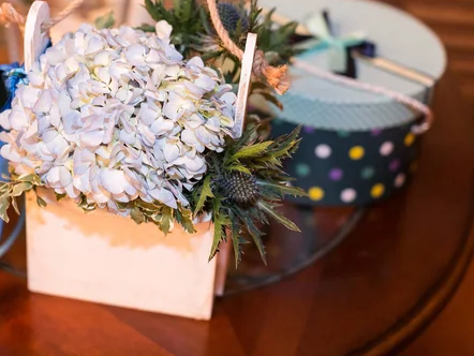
**Question:** Along the viewing direction, how far away is the flower arrangement at 151,122?
**Answer:** 0.705m

**Question:** If you stretched a string from the flower arrangement at 151,122 straight to the round gift box at 349,116, how long would it be?
**Answer:** 0.244m

**Question:** how far is the green foliage sprig at 206,35 from the ribbon bow on gift box at 332,44 in real life
**Answer:** 0.197m

**Question:** Which is the more faraway one, the green foliage sprig at 206,35 or the ribbon bow on gift box at 332,44?
**Answer:** The ribbon bow on gift box

**Question:** Give me the depth of the round gift box at 349,116.
**Answer:** 0.894m

**Question:** How far is it from the spot at pixel 386,270 over to the spot at pixel 402,194?
**Answer:** 0.109m

**Question:** Depth of the spot at pixel 105,160 from the viewer?
**Answer:** 0.708m

